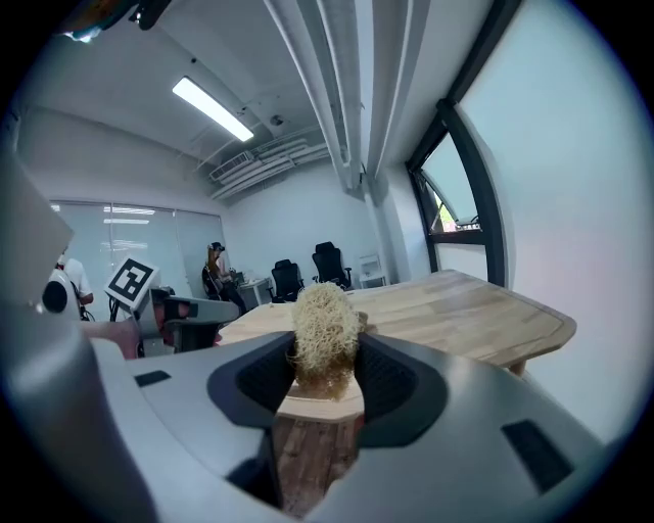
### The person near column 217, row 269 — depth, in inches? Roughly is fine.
85 in.

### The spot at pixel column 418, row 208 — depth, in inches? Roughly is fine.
62 in.

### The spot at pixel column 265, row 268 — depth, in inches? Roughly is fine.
125 in.

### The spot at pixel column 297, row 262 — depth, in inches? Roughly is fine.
120 in.

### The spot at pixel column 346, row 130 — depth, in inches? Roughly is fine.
45 in.

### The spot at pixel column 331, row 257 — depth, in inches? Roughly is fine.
111 in.

